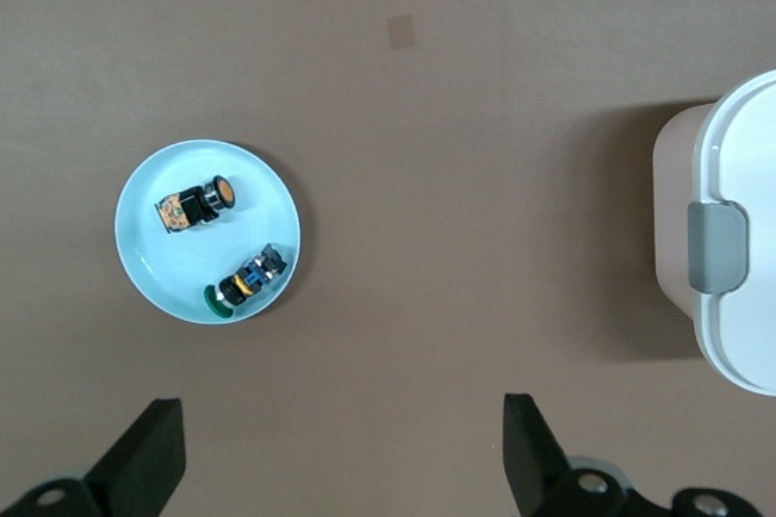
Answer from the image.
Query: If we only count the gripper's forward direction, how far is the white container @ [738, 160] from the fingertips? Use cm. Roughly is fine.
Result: roughly 21 cm
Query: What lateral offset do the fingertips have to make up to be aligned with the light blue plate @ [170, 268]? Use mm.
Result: 206 mm to the left
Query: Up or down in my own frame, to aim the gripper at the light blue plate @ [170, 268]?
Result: down
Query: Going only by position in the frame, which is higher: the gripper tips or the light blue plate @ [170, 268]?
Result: the light blue plate @ [170, 268]
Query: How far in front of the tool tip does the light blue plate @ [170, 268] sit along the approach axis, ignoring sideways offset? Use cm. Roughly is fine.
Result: roughly 39 cm
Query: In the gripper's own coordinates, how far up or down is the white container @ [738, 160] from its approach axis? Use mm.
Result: 72 mm up
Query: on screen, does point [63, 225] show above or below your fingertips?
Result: above
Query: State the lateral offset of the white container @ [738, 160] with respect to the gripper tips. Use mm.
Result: 254 mm to the right
